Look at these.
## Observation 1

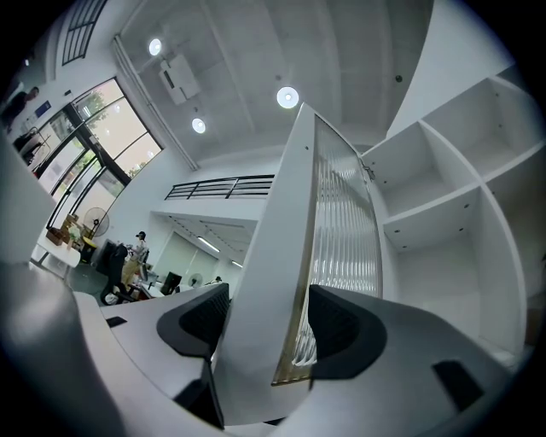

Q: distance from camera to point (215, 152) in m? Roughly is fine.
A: 4.4 m.
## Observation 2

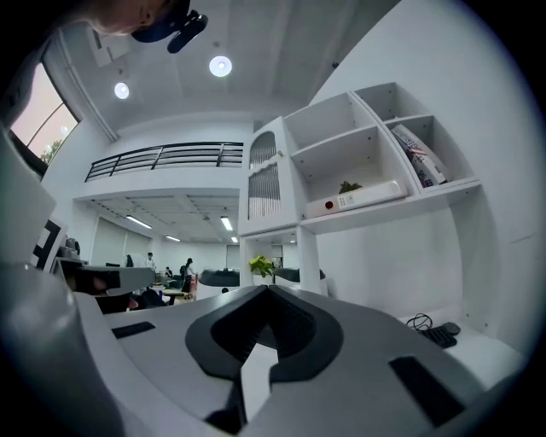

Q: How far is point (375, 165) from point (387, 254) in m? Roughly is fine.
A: 0.6 m.
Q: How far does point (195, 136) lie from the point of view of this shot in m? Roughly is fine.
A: 2.7 m.
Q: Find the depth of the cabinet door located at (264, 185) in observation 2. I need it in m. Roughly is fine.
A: 0.6 m.
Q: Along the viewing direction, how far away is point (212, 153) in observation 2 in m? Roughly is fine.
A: 2.5 m.
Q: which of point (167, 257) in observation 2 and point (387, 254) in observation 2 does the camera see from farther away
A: Point (167, 257) in observation 2.
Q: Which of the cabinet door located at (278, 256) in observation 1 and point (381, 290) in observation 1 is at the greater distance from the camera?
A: Point (381, 290) in observation 1.
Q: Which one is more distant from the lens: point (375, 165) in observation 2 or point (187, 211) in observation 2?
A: Point (187, 211) in observation 2.
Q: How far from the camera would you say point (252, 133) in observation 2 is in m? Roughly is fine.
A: 3.0 m.
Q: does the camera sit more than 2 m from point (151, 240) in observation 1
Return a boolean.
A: True
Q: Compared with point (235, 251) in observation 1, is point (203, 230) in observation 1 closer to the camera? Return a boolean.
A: True
